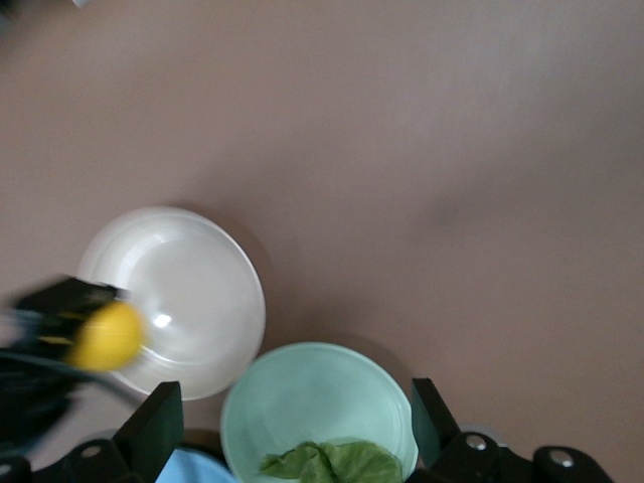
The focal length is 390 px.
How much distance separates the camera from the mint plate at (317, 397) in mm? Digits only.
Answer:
398
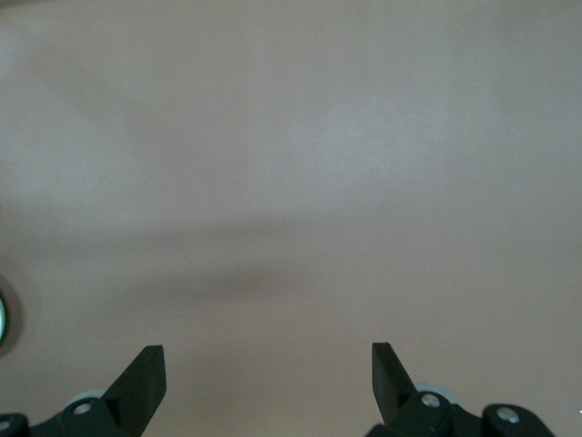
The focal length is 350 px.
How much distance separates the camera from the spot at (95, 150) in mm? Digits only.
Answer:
602
